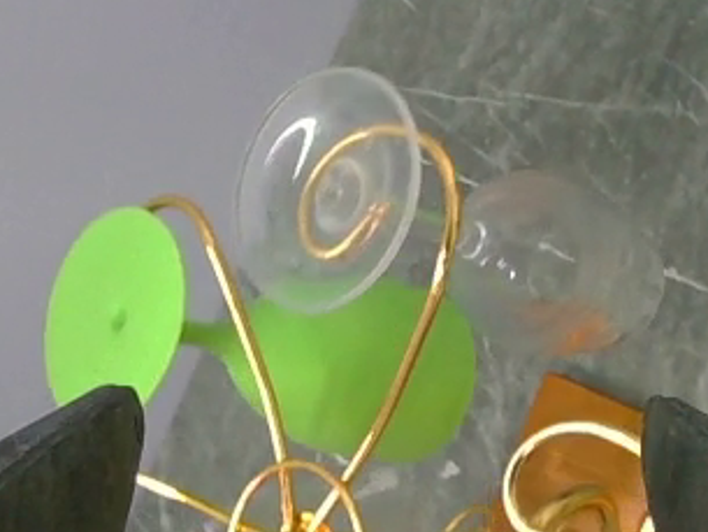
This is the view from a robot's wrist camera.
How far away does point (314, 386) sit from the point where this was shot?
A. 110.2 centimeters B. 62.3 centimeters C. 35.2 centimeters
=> C
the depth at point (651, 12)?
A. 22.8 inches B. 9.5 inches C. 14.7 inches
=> A
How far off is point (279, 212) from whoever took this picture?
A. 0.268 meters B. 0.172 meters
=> A
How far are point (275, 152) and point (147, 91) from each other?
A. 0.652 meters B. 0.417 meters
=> B
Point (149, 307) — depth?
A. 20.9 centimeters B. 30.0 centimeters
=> B
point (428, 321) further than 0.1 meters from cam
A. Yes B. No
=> A
